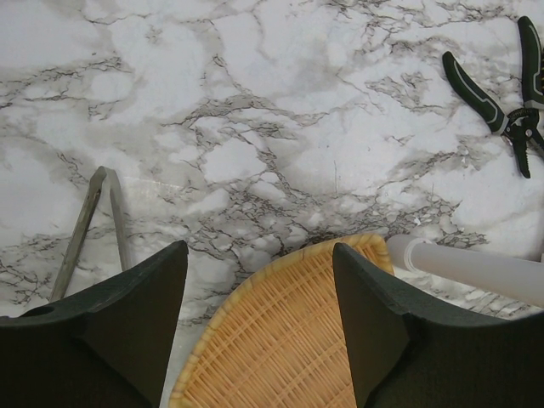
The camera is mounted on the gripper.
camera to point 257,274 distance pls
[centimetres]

That's 29.8 cm.

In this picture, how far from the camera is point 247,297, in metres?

About 0.302 m from the camera.

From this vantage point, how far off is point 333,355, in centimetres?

Roughly 32.8 cm.

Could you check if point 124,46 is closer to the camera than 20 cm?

Nope

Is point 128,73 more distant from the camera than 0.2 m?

Yep

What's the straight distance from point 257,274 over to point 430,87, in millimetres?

Best guess: 266 mm.

